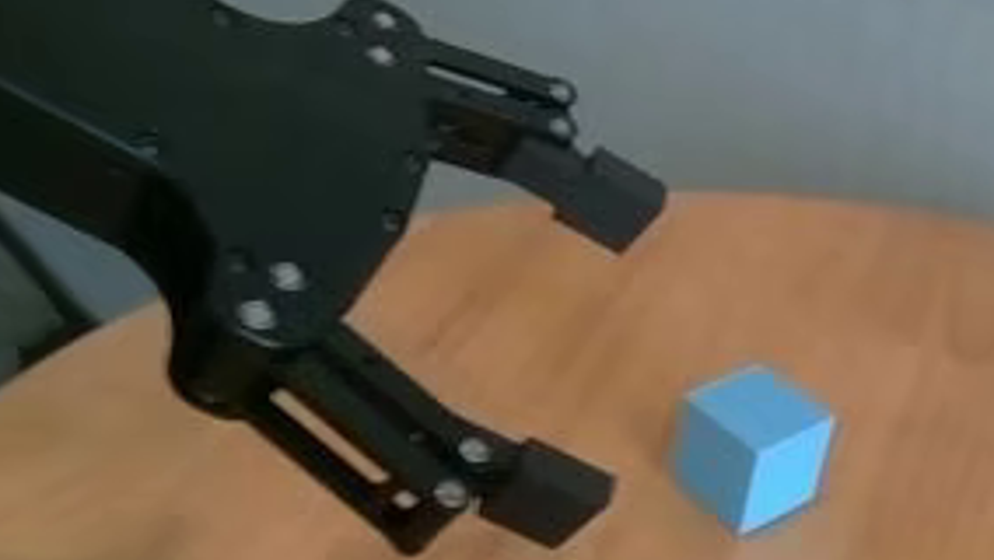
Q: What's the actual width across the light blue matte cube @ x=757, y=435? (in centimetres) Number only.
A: 4.6
